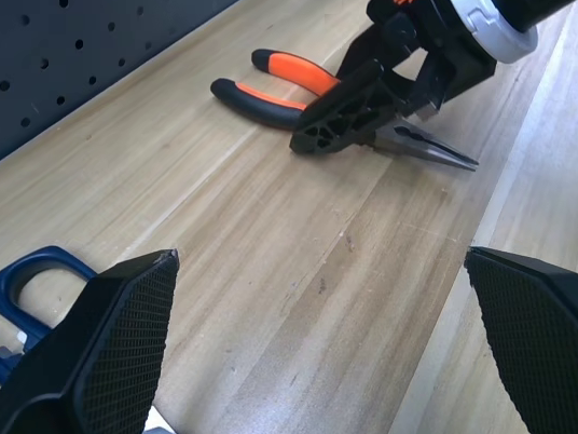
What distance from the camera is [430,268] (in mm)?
201

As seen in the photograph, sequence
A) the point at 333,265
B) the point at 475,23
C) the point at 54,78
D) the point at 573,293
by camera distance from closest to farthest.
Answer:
the point at 573,293
the point at 475,23
the point at 333,265
the point at 54,78

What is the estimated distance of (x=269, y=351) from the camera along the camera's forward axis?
0.172 metres

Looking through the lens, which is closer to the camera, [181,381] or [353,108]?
[181,381]

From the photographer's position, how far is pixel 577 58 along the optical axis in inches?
12.89

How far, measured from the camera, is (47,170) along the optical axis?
0.222m

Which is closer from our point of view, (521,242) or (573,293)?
(573,293)

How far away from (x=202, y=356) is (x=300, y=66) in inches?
7.52

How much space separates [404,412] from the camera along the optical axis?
162mm

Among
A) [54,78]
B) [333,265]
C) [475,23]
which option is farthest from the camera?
[54,78]

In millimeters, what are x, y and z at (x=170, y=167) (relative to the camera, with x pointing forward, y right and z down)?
(229, -64, -26)

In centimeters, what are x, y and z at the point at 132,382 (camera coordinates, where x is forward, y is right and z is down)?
(7.3, -2.7, 2.9)

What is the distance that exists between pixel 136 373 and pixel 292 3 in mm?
338

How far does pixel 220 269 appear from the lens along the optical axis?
0.638ft

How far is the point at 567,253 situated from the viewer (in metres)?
0.213

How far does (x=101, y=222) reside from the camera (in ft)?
0.673

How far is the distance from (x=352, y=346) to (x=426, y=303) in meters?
0.041

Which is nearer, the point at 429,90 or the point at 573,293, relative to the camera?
the point at 573,293

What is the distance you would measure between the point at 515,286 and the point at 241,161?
0.174 m

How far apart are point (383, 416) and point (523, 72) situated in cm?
27.1

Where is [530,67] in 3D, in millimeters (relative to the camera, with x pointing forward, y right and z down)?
(314, 180, -112)

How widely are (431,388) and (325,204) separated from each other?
0.100 m

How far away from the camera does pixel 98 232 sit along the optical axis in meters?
0.202
